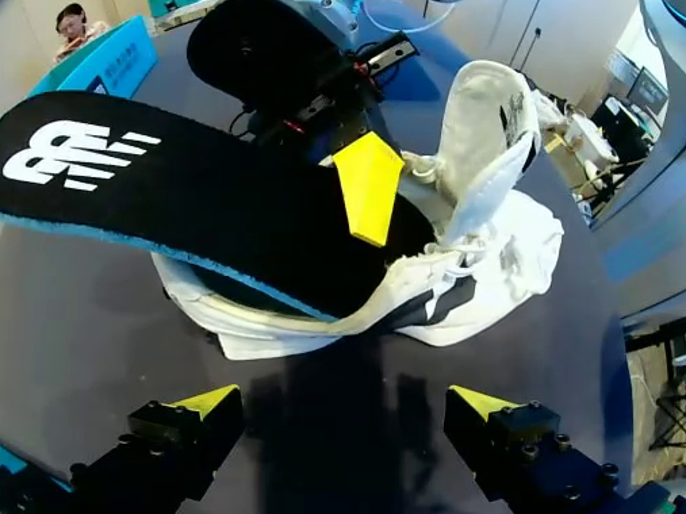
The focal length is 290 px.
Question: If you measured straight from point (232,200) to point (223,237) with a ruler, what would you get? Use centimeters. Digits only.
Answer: 1.2

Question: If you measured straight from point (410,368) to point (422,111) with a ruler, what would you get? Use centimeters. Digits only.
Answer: 30.4

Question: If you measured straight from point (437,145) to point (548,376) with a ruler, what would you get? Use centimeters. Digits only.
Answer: 26.4

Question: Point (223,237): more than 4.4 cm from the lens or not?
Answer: yes

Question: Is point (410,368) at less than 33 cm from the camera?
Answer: yes

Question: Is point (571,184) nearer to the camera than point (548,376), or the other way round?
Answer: point (548,376)

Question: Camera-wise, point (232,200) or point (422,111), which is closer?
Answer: point (232,200)

